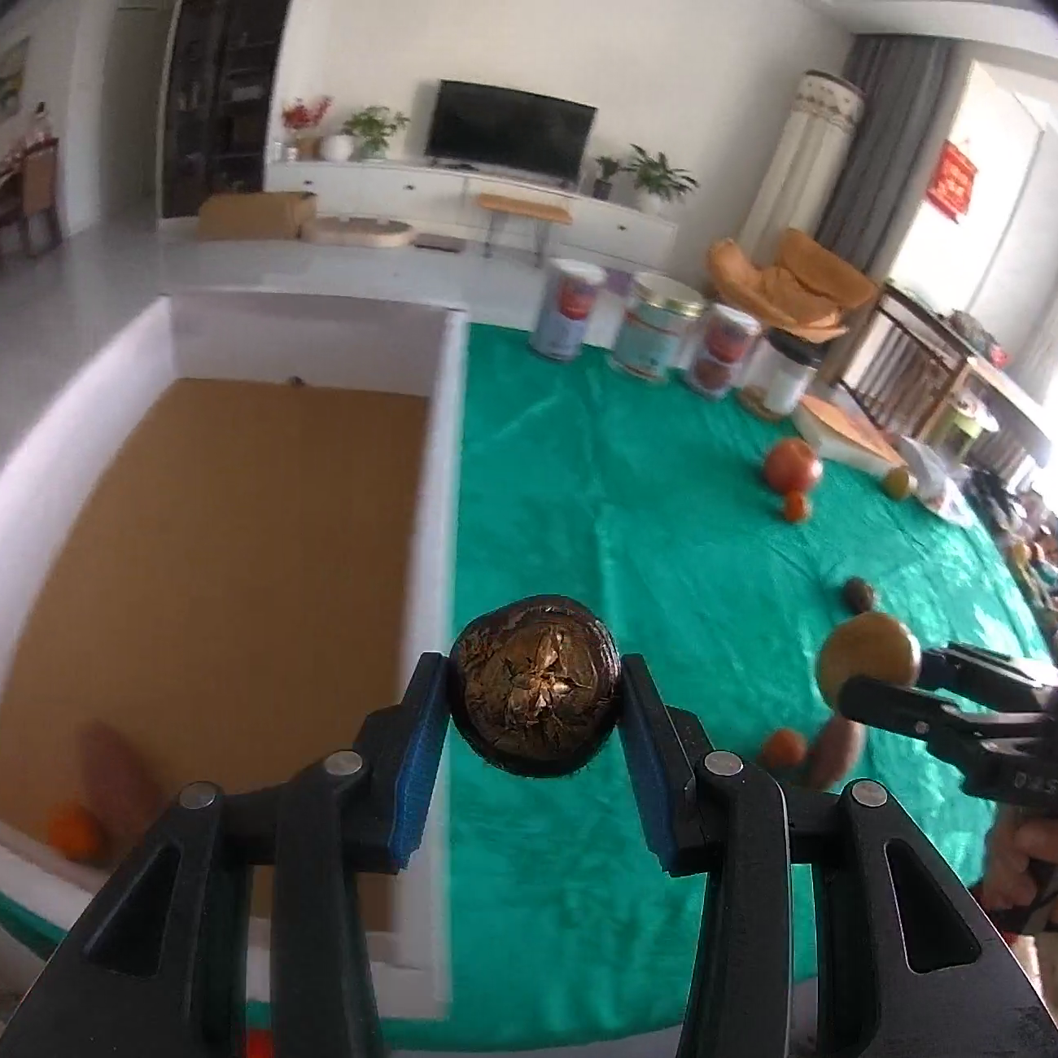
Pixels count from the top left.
Question: Looking through the camera, how would the green cloth at (609, 490) have to move, left/right, up/down and forward/back, to end up at the small orange at (794, 504)? (Unit: metres)
Answer: right 0.207 m / down 0.008 m / forward 0.025 m

Question: Versus the small orange at (794, 504), is the dark fruit at (536, 666) further right or further left in the image?
Answer: left

Question: Relative to where the green cloth at (609, 490) is, is the dark fruit at (536, 666) closer to the lens or farther from it?
Answer: closer

Question: I'm curious, is the dark fruit at (536, 666) narrower than 0.07 m? (yes/no)
Answer: yes

Question: Up or down in the image: which way must the green cloth at (609, 490) move to reach the dark fruit at (536, 666)?
Answer: down

